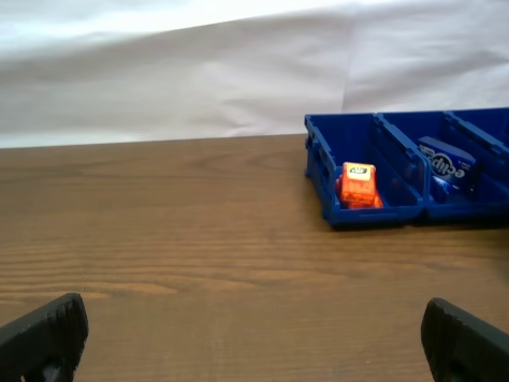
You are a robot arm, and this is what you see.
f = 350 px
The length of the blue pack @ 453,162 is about eight centimetres.
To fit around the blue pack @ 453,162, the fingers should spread four centimetres.
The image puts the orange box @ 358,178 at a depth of thirty-nine centimetres.
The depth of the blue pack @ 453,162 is forty-two centimetres.
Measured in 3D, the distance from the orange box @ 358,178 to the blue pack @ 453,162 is thirteen centimetres.
